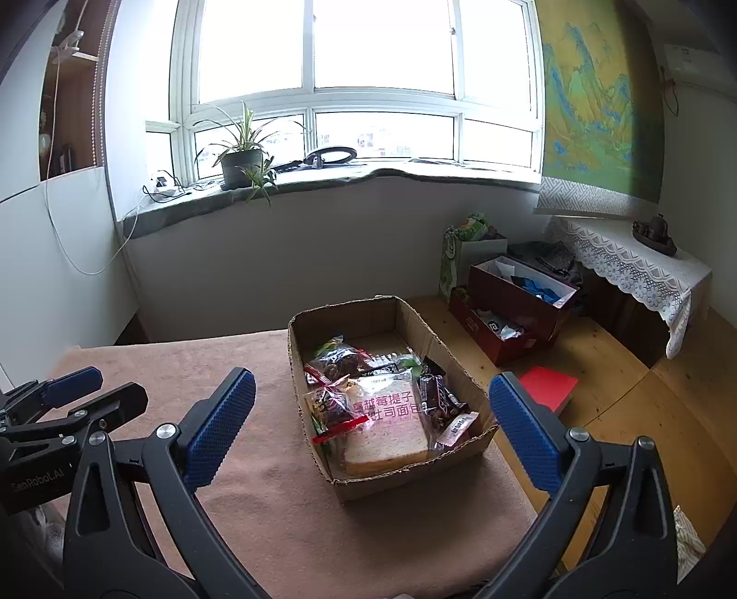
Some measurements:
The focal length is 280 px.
ok so the surface at (353, 487) and the surface at (410, 392), which one is further away from the camera in this shot

The surface at (410, 392)

Is the surface at (319, 340) more in the foreground than the surface at (459, 420)?

No

camera to the surface at (475, 338) distance pls
Answer in meters.

Approximately 0.788 m

